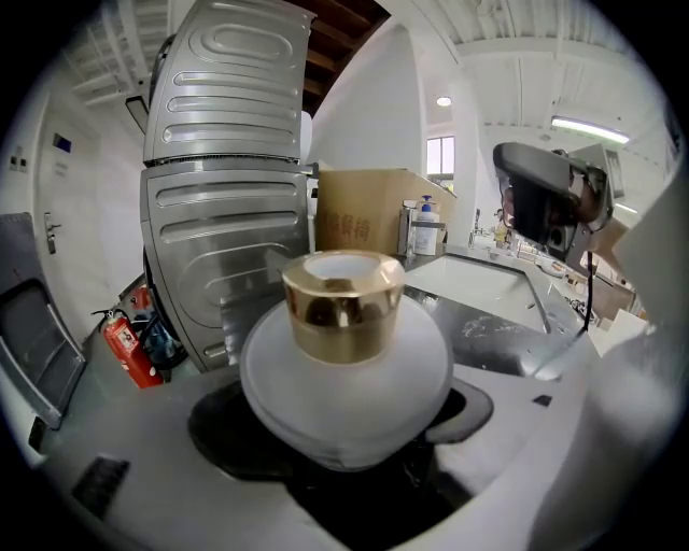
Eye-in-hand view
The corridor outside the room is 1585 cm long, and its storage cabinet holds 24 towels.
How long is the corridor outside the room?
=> 1585 cm
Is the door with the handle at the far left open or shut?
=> It looks shut.
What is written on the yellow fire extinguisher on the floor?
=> The fire extinguisher is red, not yellow.
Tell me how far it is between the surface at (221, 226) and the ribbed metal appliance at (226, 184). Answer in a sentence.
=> The distance is about 11.9 centimetres.
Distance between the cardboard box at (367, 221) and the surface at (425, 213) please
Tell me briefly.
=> ~21.4 centimetres
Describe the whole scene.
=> A frosted, rounded object with a shiny gold top is in the foreground above a counter. Behind it are stacked silver panels with ribbed surfaces, a cardboard box, a pump bottle and a white sink. A fire extinguisher stands on the floor to the left, and the room has white walls and a white ceiling with lights.
